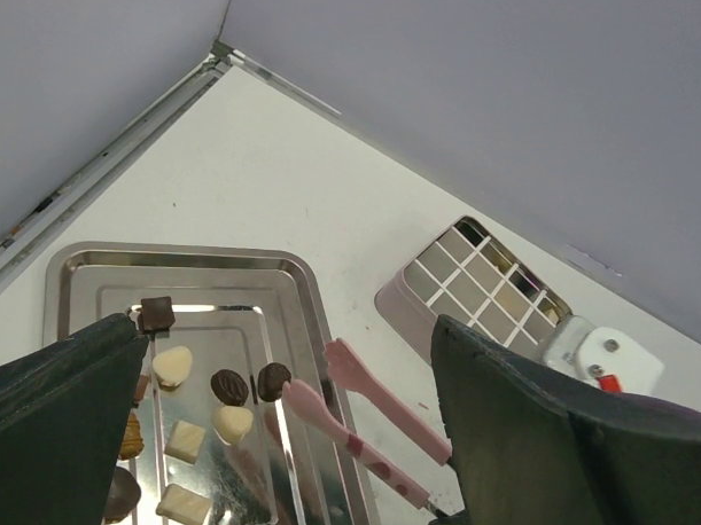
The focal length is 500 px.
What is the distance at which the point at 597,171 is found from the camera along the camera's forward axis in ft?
2.352

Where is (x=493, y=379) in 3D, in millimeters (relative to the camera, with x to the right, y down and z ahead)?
(28, 23, 102)

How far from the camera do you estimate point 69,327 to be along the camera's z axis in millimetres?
394

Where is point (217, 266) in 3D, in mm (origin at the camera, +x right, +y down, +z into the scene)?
(-136, 4, 494)

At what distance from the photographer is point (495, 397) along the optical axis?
3.97 inches

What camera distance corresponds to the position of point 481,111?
70.3 cm

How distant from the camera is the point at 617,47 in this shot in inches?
23.95

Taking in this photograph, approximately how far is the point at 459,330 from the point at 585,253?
76.2 centimetres

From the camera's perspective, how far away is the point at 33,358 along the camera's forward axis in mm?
99

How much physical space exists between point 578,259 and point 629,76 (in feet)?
0.929

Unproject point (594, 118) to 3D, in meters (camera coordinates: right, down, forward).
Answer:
(0.311, -0.185, 0.671)

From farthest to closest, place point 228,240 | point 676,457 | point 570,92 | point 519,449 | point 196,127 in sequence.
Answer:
1. point 570,92
2. point 196,127
3. point 228,240
4. point 519,449
5. point 676,457

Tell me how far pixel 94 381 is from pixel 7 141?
0.374 m

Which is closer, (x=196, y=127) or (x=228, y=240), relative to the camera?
(x=228, y=240)

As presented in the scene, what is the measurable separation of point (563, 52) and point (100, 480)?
67.6cm

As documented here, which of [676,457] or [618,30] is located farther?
[618,30]

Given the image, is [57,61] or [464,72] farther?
[464,72]

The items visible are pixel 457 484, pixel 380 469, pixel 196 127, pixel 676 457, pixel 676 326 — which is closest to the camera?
pixel 676 457

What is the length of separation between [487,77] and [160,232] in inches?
18.28

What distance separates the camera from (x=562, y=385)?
94mm

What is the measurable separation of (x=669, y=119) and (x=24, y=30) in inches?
27.42

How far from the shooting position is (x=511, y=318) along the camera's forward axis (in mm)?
577

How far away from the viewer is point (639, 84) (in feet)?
2.062
